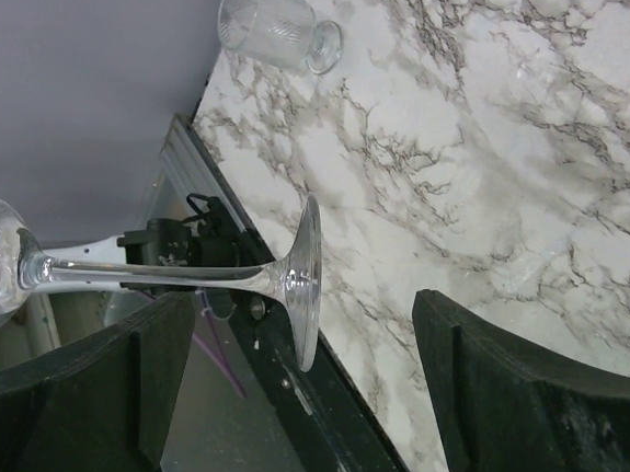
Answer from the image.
Are the camera and point <401, 426> more than 900 millimeters apart? Write 1 for yes and 0 for no. 0
Tell me how far into the scene point <512, 222> sits, measured from the camera. Measure in mm. No need to be exact. Just the number. 327
What's the camera's distance to point <229, 263> in mm? No need to be exact. Just the number. 568
Depth to point <595, 315>, please. Measure in mm. No need to be exact. Just the number. 286
how far behind point <396, 465>, depth-wise, is point <176, 68> in mm? No need to be exact. Just the number. 270
does point <539, 256> sit further than 100 millimeters away from the lens
Write 1 for yes and 0 for no. 1
